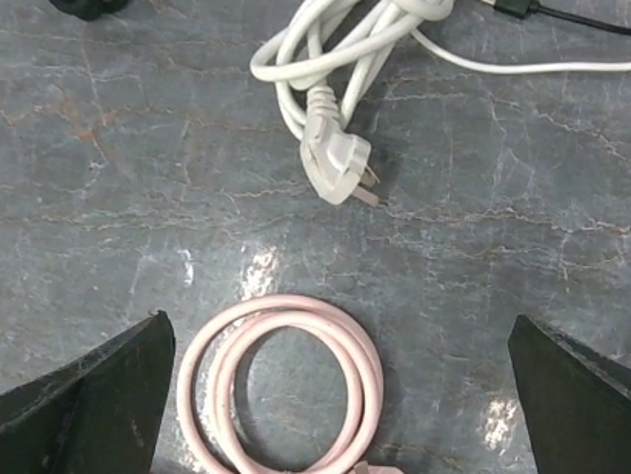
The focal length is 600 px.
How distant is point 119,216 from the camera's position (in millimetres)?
341

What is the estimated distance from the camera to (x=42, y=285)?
0.347 m

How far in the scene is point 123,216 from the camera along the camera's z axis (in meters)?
0.340

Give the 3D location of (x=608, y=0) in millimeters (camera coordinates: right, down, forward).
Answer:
(146, -118, 292)

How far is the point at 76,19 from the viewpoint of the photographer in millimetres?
361

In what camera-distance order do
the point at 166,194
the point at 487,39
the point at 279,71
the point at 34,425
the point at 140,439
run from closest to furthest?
1. the point at 34,425
2. the point at 140,439
3. the point at 279,71
4. the point at 487,39
5. the point at 166,194

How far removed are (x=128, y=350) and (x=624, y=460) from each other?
3.62 inches

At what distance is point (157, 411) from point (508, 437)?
0.654ft

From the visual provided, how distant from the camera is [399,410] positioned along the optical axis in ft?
0.966

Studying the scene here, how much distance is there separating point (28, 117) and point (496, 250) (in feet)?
0.908

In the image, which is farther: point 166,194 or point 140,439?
point 166,194

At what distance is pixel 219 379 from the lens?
30.4 centimetres

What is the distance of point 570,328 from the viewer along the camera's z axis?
0.919ft

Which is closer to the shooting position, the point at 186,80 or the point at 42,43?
the point at 186,80

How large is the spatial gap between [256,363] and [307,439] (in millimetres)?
46

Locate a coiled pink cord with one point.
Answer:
(279,393)

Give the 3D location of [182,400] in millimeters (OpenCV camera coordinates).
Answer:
(-69, 85, 315)

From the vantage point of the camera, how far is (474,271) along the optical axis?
0.293m
